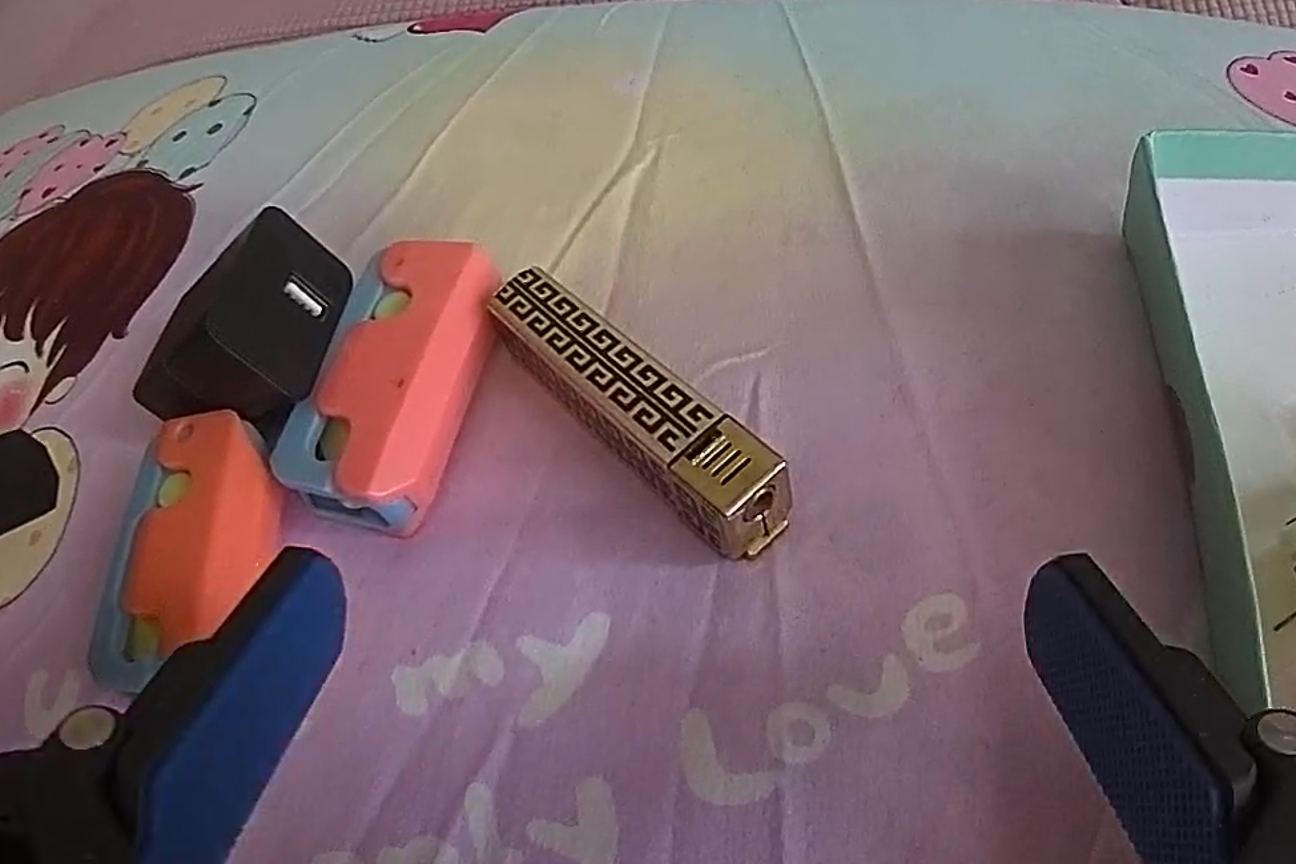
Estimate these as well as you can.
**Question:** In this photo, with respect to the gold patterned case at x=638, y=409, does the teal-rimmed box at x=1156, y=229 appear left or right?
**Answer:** right

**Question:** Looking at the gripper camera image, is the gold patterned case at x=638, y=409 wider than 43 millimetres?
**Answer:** No.

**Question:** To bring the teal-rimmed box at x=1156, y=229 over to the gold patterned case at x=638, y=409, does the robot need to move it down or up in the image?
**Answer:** down

